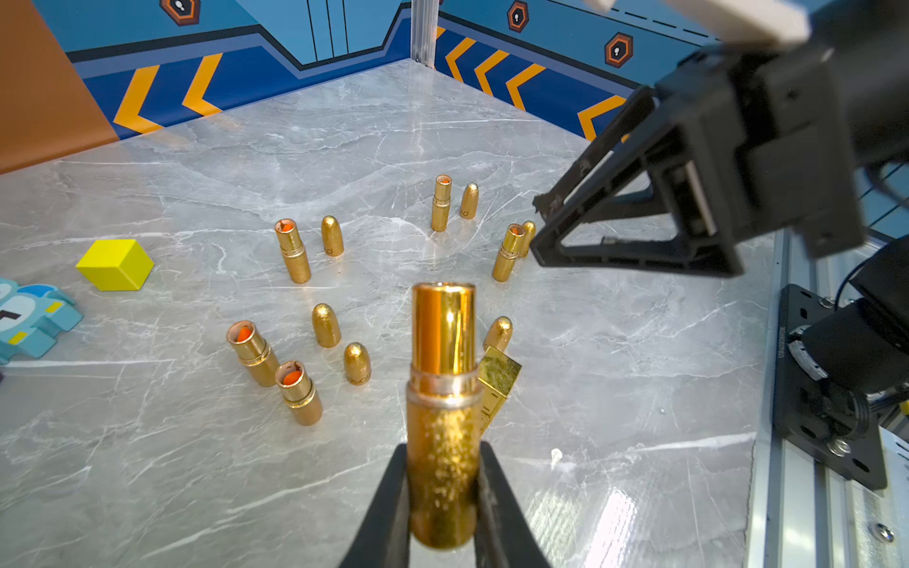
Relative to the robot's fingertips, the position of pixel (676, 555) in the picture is lower.
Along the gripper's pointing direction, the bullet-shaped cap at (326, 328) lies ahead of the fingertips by 14.1 centimetres.
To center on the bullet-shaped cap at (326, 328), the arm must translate left.
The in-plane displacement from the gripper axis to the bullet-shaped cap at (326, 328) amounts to 9.1 centimetres left and 5.6 centimetres down.
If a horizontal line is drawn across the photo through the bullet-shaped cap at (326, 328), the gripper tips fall below it.
